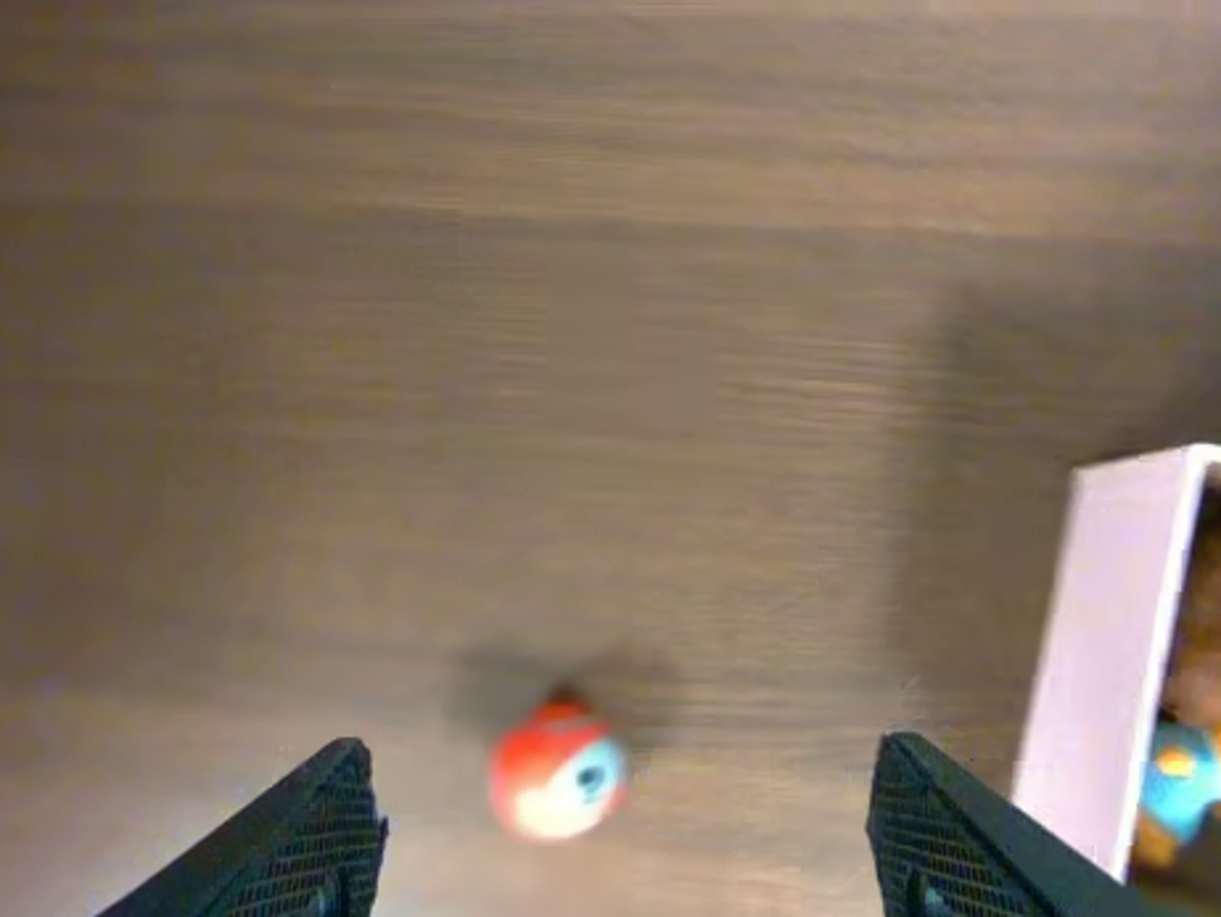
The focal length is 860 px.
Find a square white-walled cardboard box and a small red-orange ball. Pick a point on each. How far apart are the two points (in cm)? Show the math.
Square white-walled cardboard box: at (1108, 659), depth ~ 35.2 cm
Small red-orange ball: at (556, 770), depth ~ 38.1 cm
Difference in the image plane ~ 23.7 cm
Depth difference = 38.1 - 35.2 = 2.9 cm
Total distance = sqrt(difference in the image plane**2 + depth difference**2) = sqrt(23.7**2 + 2.9**2) = 23.9 cm
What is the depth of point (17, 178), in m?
0.495
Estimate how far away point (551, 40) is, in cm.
47.8
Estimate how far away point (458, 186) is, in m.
0.473
